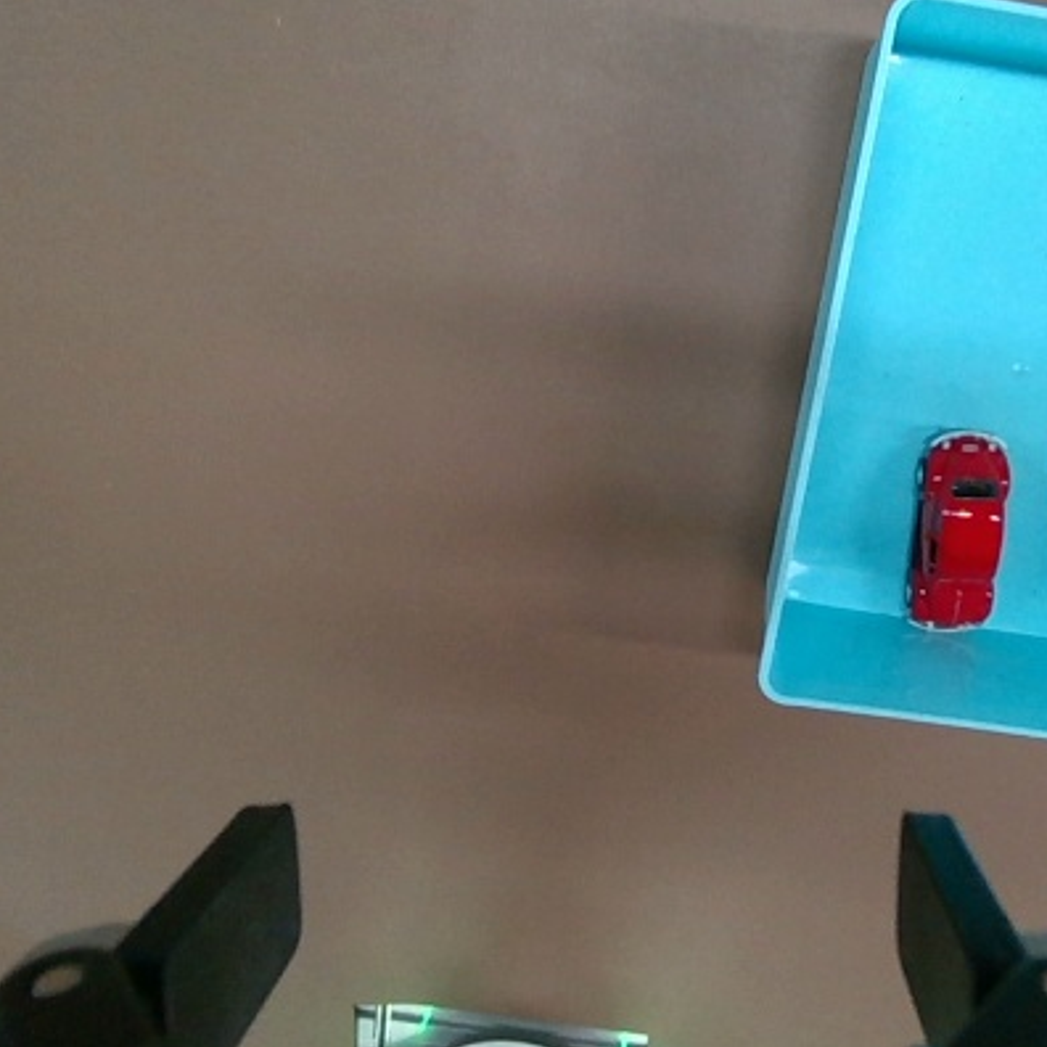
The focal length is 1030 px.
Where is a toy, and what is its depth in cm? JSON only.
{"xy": [961, 474], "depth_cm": 53.6}
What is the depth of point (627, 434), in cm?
55.7
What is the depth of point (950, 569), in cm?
54.6
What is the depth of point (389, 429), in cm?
55.9
